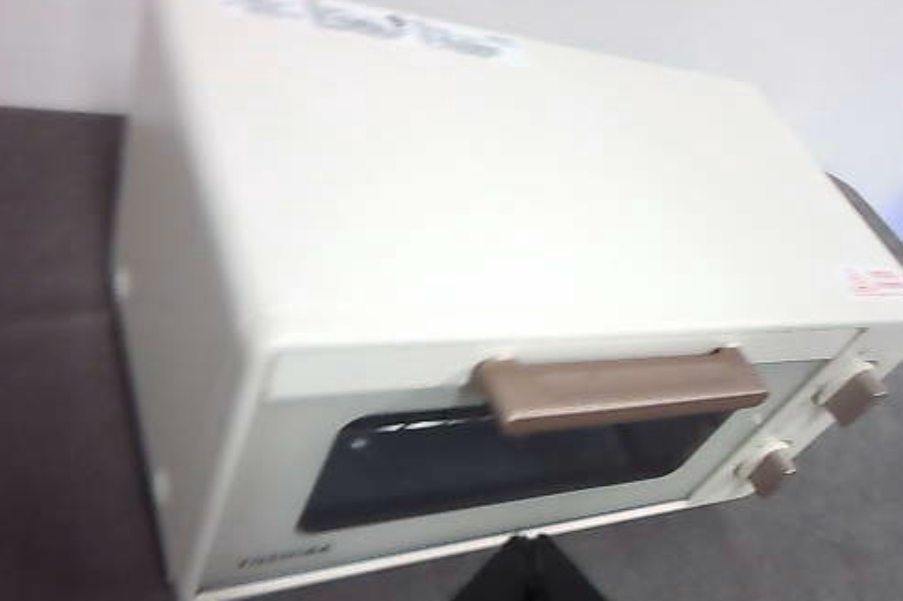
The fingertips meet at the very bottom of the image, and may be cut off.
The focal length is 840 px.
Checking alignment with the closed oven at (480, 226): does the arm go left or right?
The answer is left.
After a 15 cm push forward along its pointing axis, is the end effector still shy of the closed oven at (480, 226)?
Yes
